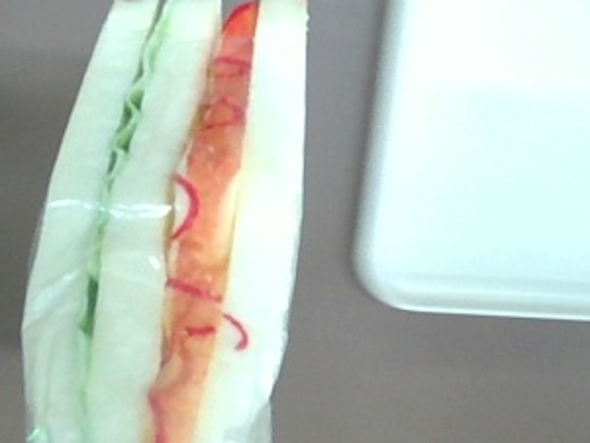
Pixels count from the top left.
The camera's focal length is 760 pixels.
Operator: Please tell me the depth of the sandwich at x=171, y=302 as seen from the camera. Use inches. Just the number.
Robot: 5.0
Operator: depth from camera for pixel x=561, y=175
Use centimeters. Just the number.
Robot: 42.4
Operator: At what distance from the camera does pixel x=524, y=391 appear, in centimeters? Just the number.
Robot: 46.4
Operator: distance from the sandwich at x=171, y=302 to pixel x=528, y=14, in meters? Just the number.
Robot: 0.326
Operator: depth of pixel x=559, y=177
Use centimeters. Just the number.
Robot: 42.4
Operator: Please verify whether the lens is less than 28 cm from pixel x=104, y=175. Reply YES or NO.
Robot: YES
